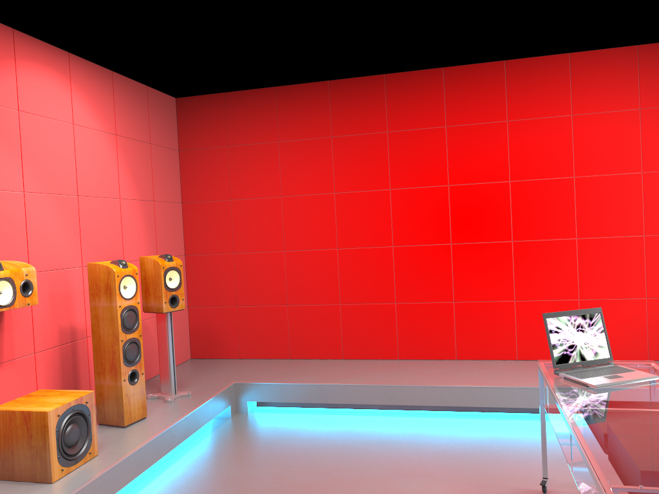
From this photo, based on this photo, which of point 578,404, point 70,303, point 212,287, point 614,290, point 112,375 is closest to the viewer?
point 578,404

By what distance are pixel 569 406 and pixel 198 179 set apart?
4.05 meters

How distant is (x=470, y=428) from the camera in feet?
13.0

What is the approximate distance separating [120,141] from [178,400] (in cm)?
207

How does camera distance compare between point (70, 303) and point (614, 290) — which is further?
point (614, 290)

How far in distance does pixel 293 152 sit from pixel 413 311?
178 centimetres

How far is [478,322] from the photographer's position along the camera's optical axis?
4.85 meters

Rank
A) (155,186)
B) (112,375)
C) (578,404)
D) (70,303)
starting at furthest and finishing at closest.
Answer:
(155,186), (70,303), (112,375), (578,404)

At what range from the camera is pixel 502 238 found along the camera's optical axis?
478 centimetres

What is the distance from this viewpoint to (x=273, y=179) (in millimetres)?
5228

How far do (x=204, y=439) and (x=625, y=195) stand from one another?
12.2ft

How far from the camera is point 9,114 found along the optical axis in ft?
11.2

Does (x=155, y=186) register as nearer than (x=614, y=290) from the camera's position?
No

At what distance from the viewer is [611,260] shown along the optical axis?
459 centimetres

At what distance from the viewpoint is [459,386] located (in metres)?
4.12

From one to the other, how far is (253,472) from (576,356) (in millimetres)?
1954

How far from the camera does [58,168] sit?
3821mm

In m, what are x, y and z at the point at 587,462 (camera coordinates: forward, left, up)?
(1.75, -0.79, -0.66)

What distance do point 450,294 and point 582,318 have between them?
2.14m

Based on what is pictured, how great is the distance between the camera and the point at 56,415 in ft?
9.32

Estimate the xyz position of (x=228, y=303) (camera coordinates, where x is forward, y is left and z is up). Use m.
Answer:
(5.38, 0.96, -0.54)

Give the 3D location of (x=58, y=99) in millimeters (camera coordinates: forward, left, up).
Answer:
(3844, 1827, 995)

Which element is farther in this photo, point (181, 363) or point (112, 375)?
point (181, 363)
